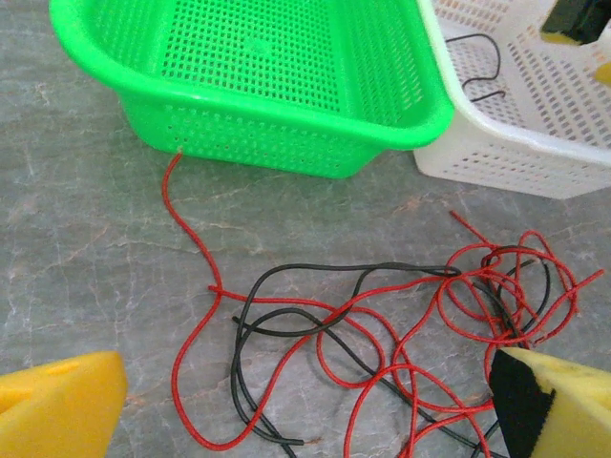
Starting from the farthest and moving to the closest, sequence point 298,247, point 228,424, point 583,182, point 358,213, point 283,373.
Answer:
1. point 583,182
2. point 358,213
3. point 298,247
4. point 283,373
5. point 228,424

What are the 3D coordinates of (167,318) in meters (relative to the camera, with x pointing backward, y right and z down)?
(-0.238, -0.085, 0.056)

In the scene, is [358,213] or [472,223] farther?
[472,223]

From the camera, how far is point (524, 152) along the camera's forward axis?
0.29 m

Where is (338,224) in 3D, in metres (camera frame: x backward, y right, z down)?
(-0.313, 0.031, -0.004)

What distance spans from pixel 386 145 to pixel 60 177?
0.734 ft

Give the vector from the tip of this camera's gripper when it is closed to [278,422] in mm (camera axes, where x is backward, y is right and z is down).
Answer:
(-135, -15, 83)

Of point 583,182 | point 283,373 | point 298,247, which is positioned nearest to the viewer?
point 283,373

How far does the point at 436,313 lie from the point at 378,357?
0.222ft

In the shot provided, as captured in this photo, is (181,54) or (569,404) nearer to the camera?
(569,404)

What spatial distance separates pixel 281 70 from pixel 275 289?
228 mm

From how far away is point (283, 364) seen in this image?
243 mm

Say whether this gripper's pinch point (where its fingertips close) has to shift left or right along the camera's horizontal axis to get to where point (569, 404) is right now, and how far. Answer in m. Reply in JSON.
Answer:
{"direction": "right", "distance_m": 0.046}

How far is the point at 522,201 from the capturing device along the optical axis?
0.40 metres

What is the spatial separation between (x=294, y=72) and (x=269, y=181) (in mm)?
136

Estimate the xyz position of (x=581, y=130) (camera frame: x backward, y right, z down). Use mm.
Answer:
(-434, 328, -116)

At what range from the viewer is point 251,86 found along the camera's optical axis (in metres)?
0.35

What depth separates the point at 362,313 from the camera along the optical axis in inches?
11.06

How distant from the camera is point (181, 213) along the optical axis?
0.28 m

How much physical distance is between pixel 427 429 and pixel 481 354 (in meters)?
0.08

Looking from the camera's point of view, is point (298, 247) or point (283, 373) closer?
point (283, 373)

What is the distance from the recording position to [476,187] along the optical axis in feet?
1.28

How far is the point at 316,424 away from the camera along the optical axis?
0.23 meters

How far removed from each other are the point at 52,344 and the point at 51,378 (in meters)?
0.17

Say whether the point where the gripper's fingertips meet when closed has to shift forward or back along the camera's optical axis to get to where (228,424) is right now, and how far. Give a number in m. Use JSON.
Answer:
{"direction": "forward", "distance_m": 0.126}

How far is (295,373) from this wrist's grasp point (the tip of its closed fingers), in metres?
0.16

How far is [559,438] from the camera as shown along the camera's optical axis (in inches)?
2.71
